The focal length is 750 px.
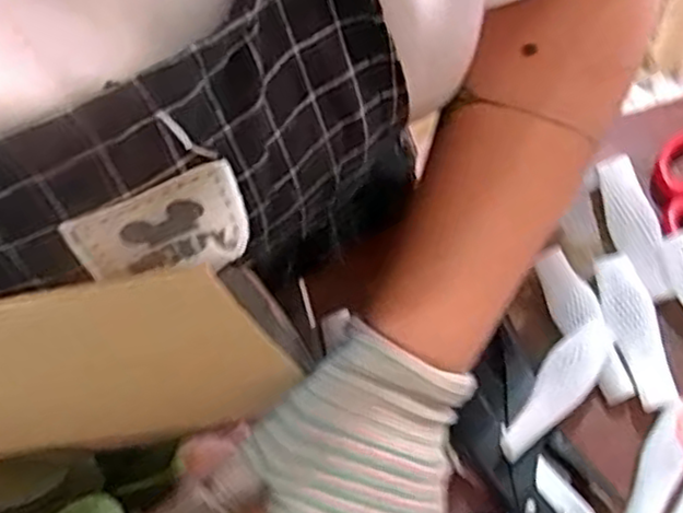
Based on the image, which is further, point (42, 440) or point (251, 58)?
point (42, 440)

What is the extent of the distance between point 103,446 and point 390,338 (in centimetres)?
14.5

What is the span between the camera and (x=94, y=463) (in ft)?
1.150

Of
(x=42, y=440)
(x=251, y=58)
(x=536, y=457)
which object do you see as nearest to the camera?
(x=251, y=58)

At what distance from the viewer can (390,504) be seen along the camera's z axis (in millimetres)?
286

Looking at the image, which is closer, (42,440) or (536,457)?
(42,440)

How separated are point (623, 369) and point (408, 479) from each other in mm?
165

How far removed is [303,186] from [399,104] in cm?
4.5

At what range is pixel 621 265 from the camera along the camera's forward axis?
420mm

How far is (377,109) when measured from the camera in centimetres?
24.3

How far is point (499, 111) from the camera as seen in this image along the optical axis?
299 millimetres

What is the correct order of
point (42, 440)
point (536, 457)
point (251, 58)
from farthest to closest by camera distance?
point (536, 457) → point (42, 440) → point (251, 58)

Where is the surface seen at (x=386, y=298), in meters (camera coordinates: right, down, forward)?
(0.019, 0.017, 0.305)

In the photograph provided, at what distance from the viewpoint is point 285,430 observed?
11.87 inches

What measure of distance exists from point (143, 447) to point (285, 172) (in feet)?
0.641

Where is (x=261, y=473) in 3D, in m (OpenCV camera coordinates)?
(-0.031, 0.086, 0.300)

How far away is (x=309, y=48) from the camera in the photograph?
0.695 ft

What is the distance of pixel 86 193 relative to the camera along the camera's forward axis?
191mm

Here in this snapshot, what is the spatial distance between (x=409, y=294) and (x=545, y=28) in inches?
4.57

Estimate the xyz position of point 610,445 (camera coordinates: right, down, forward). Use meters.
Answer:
(0.147, 0.103, 0.387)

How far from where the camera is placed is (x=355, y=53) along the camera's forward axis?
22.2 centimetres

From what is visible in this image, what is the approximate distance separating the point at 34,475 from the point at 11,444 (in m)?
0.020
